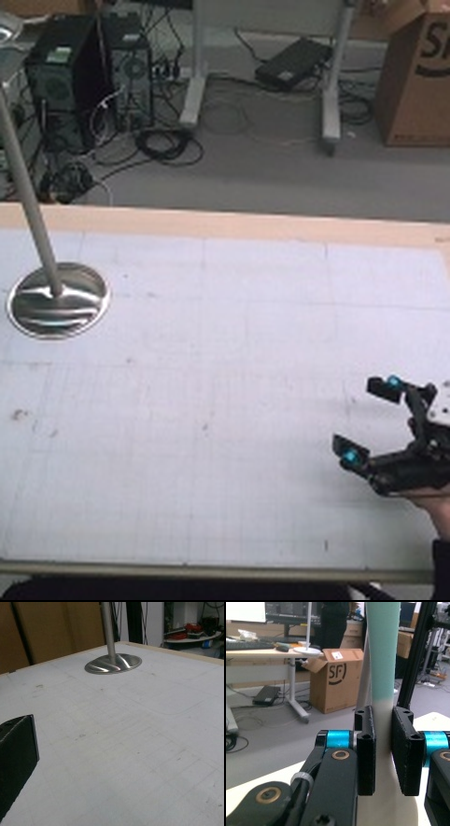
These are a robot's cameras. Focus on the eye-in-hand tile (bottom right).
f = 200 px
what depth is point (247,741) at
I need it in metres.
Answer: 1.588m
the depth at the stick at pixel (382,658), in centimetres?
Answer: 8.4cm
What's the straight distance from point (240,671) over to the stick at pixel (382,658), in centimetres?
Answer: 197.1cm
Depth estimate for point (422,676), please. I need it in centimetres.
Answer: 351.6cm
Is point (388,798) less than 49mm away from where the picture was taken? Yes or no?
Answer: No
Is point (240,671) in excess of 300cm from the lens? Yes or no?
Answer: No
